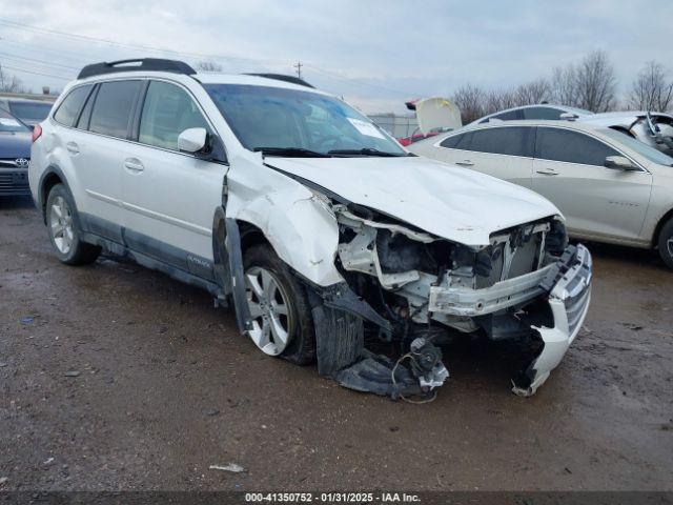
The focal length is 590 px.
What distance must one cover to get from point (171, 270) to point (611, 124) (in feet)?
23.5

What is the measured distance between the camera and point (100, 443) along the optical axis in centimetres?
288

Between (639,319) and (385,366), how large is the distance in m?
2.72

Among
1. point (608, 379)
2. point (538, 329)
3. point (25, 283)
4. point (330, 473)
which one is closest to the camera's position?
point (330, 473)

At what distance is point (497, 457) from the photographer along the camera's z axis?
2883mm

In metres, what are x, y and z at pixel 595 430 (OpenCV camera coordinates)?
(1.39, 0.95, 3.15)

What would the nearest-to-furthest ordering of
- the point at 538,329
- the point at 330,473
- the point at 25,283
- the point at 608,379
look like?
the point at 330,473 < the point at 538,329 < the point at 608,379 < the point at 25,283

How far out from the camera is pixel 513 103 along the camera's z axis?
35.1 meters

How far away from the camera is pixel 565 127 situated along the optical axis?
705cm

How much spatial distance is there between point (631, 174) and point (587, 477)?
467 centimetres

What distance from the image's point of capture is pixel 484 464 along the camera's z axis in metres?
2.82

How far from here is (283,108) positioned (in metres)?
4.43

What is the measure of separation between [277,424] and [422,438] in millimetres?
755

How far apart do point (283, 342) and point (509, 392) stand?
1400 millimetres

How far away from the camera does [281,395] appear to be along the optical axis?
3383 mm

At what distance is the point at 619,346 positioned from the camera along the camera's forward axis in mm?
4332

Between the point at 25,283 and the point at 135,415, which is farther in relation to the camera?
the point at 25,283

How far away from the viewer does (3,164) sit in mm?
8789

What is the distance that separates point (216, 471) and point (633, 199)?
18.2ft

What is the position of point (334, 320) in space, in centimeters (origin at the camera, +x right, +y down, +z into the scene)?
(-1, 38, 333)

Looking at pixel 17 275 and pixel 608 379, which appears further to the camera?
pixel 17 275

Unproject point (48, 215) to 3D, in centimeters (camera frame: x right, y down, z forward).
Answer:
(-292, -38, 598)
